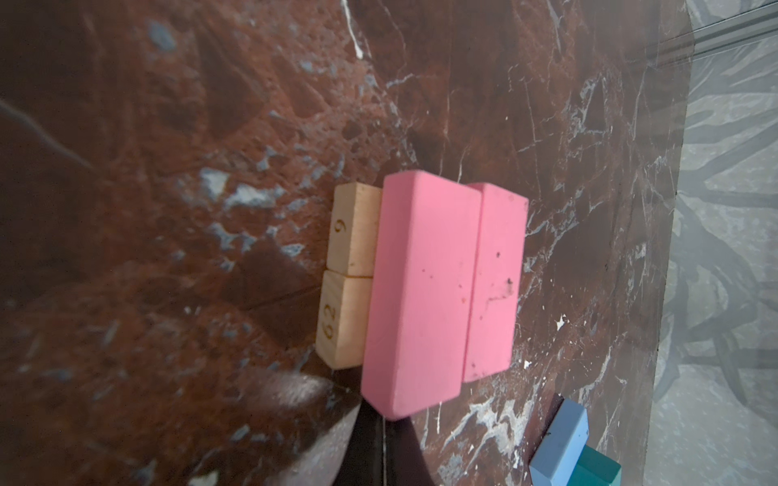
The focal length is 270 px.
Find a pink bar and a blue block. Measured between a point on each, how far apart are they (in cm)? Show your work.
Pink bar: at (428, 225), depth ≈ 7.2 cm
Blue block: at (552, 464), depth ≈ 18.1 cm
Offset across the image ≈ 17.3 cm
Depth offset = 18.1 - 7.2 = 10.9 cm
Straight-line distance = √(offset across the image² + depth offset²) = √(17.3² + 10.9²) = 20.4 cm
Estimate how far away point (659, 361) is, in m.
0.477
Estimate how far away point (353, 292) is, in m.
0.077
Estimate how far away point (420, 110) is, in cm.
10.6
